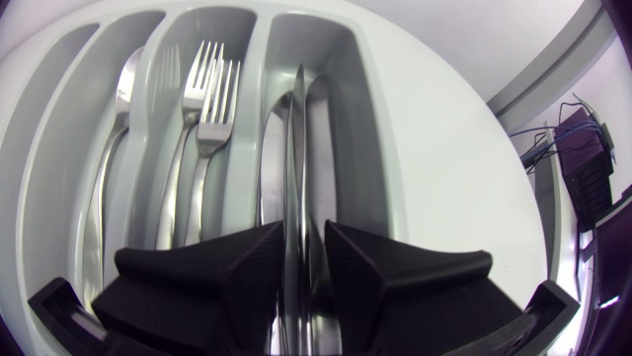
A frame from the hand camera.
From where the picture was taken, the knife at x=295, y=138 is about 5 inches away.
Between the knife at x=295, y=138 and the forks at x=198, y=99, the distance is 3 inches.
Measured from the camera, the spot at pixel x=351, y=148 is 5 inches away.
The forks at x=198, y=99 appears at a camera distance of 5 inches.
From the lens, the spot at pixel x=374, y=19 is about 11 inches away.
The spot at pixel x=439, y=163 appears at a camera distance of 7 inches.
